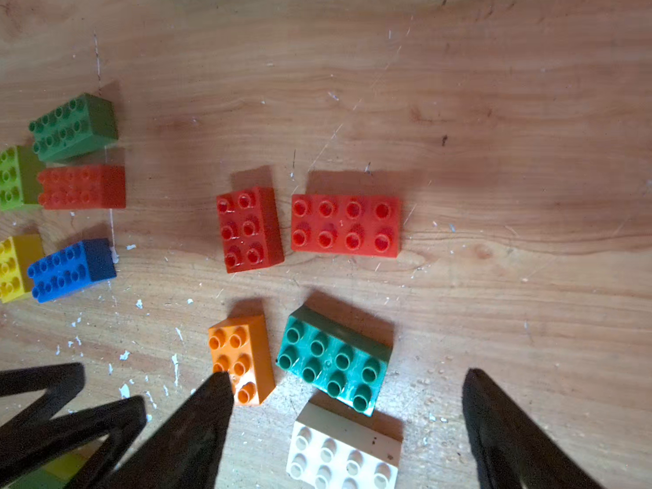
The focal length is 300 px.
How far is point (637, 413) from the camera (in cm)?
14.6
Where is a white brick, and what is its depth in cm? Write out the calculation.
Pixel: (342, 454)
Edge pixels: (291, 442), (398, 463)
Size in the image = sqrt((398 - 291)^2 + (463 - 442)^2) = 109 px
Real size: about 6.3 cm
Distance = focal length * real size / size in the image = 300 * 6.3 / 109 = 17.3 cm
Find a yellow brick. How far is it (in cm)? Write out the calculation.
Pixel: (10, 268)
Edge pixels: (11, 236), (25, 296)
Size in the image = sqrt((25 - 11)^2 + (296 - 236)^2) = 62 px
Real size: about 5.1 cm
Distance = focal length * real size / size in the image = 300 * 5.1 / 62 = 24.7 cm
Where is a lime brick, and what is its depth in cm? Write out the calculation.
Pixel: (10, 178)
Edge pixels: (15, 146), (22, 206)
Size in the image = sqrt((22 - 15)^2 + (206 - 146)^2) = 60 px
Real size: about 5.0 cm
Distance = focal length * real size / size in the image = 300 * 5.0 / 60 = 25.0 cm
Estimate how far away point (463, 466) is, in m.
0.170
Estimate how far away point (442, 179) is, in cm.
17.1
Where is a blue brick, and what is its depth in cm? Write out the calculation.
Pixel: (70, 269)
Edge pixels: (33, 282), (112, 254)
Size in the image = sqrt((112 - 33)^2 + (282 - 254)^2) = 84 px
Real size: about 7.1 cm
Distance = focal length * real size / size in the image = 300 * 7.1 / 84 = 25.4 cm
